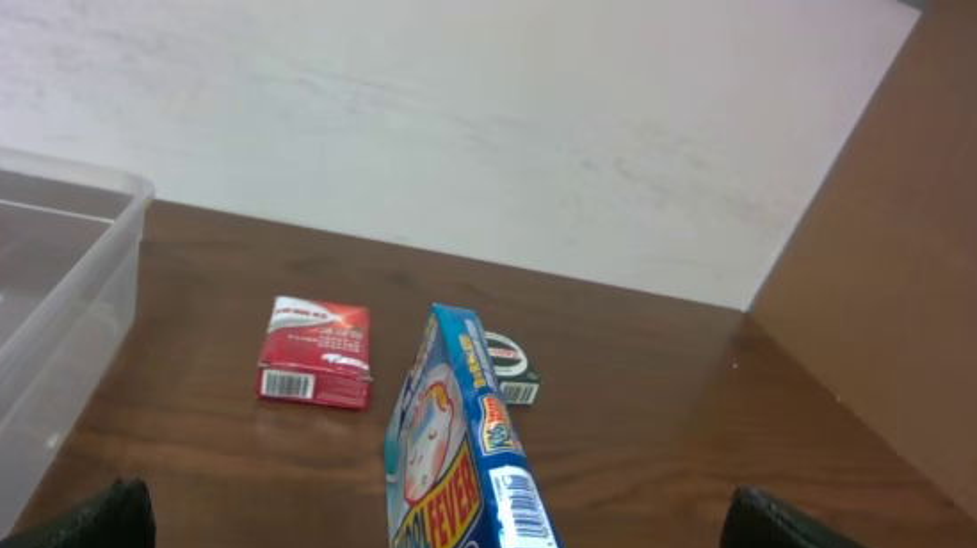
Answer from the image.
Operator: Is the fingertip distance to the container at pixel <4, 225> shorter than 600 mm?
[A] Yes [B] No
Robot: A
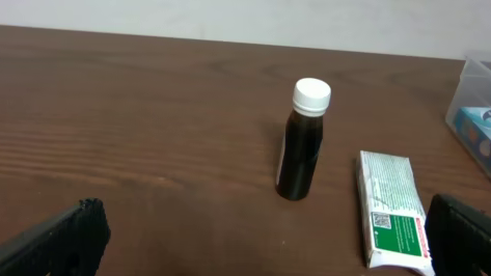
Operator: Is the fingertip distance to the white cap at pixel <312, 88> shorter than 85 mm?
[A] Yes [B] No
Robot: B
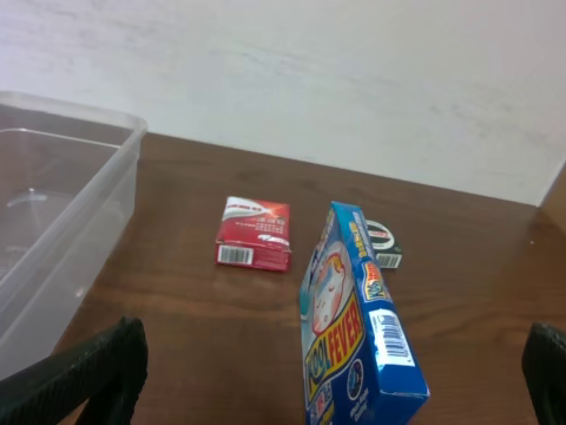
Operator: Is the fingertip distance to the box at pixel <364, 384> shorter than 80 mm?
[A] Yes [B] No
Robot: B
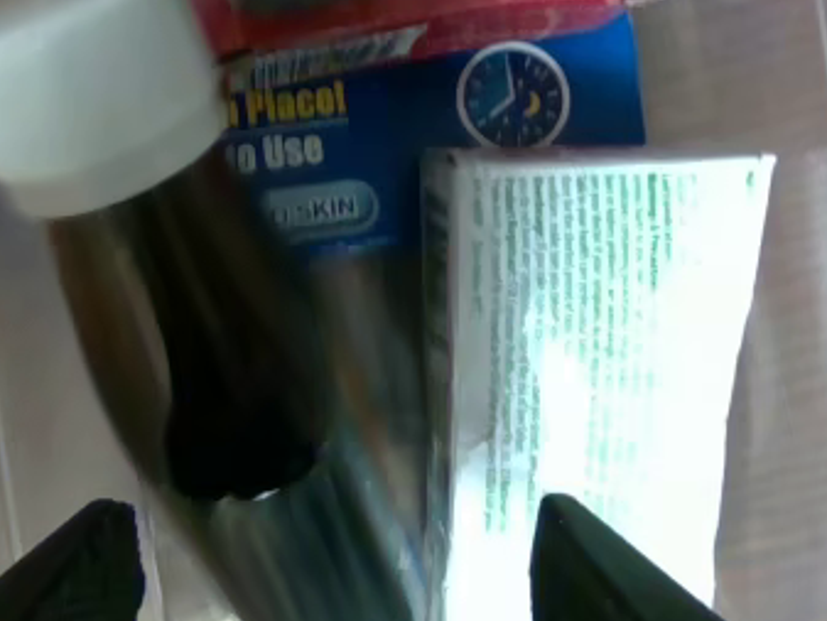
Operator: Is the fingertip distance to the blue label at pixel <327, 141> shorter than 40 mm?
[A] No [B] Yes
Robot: A
